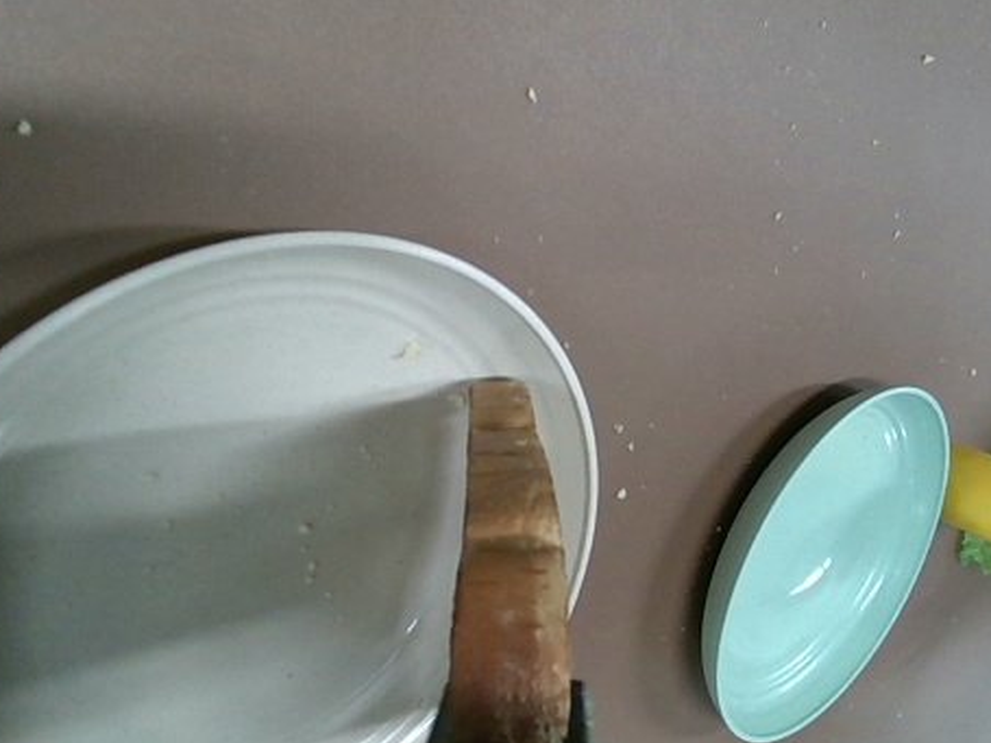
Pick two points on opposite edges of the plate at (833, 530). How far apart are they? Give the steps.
Real size ≈ 19.6 cm
Edges: (729, 723), (915, 388)
Size in pixels = √((915 − 729)² + (723 − 388)²) = 383 px
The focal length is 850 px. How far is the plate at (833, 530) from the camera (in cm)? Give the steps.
Depth = focal length × real size ÷ size in pixels = 850 × 19.6 ÷ 383 = 43.5 cm
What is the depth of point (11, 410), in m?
0.169
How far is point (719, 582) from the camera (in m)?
0.387
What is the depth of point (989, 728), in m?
0.896
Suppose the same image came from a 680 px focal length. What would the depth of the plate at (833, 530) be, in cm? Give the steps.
Depth = focal length × real size ÷ size in pixels = 680 × 19.6 ÷ 383 = 34.8 cm
